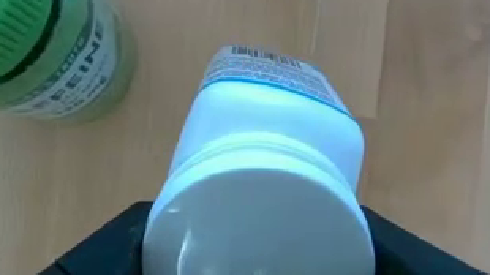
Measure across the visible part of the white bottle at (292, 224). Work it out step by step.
True span ≈ 3.7 cm
Edge pixels: (168, 177), (373, 256)
Apparent span = sqrt((373 - 168)^2 + (256 - 177)^2) = 220 px
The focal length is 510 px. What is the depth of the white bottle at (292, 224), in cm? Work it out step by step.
Distance = focal length * true span / apparent span = 510 * 3.7 / 220 = 8.6 cm
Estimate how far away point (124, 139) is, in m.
0.195
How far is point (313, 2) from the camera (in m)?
0.194
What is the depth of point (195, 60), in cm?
19.5
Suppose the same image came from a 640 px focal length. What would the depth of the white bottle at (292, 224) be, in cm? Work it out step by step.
Distance = focal length * true span / apparent span = 640 * 3.7 / 220 = 10.8 cm
